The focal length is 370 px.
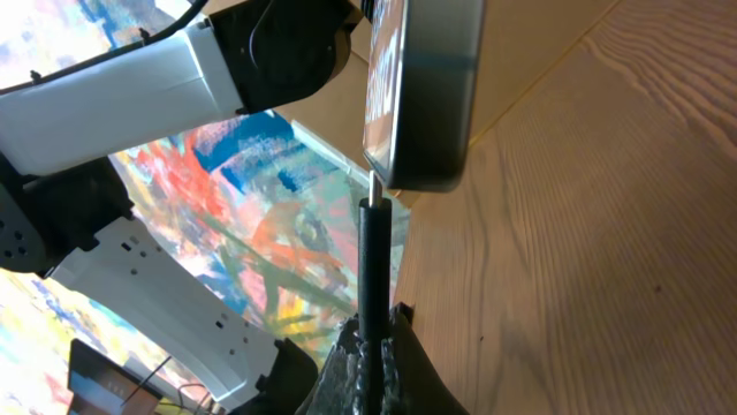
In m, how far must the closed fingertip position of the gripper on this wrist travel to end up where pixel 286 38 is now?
0.166

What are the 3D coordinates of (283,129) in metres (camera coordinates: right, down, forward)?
(-0.181, -0.170, 0.836)

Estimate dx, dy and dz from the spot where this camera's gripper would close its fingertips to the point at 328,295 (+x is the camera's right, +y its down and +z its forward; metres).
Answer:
(-0.104, 0.225, 0.987)

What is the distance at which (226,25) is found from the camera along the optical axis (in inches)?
7.84

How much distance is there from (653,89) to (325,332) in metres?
1.028

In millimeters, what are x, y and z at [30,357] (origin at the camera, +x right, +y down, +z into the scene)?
(-1370, 623, 1518)

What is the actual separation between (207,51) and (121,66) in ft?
0.193

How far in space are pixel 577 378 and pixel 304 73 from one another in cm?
27.4

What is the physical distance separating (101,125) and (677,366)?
0.381 metres

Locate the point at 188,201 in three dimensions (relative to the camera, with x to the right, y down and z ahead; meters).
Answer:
(-0.476, -0.012, 1.004)

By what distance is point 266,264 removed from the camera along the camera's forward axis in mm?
1070

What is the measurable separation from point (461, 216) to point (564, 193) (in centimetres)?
20.2

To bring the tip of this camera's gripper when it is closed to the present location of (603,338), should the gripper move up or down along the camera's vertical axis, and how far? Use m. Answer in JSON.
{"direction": "down", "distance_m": 0.060}

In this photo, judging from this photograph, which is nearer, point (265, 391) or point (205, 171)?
point (265, 391)

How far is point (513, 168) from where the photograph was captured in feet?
1.768

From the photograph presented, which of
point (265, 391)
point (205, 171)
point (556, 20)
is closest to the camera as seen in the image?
point (265, 391)

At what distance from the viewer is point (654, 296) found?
0.252 meters

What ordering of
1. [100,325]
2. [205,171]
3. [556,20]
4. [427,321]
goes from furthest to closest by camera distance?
1. [100,325]
2. [205,171]
3. [556,20]
4. [427,321]

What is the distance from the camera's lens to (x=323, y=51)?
202 millimetres

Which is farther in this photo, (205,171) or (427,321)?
(205,171)

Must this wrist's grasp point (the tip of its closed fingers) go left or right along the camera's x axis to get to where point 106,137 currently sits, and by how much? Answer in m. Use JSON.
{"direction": "left", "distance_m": 0.169}

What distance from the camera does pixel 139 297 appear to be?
0.998 ft

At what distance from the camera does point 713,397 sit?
194mm

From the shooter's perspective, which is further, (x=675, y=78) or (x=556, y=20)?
(x=556, y=20)

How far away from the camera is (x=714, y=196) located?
260mm

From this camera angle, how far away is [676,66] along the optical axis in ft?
1.242

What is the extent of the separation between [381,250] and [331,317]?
1.100m
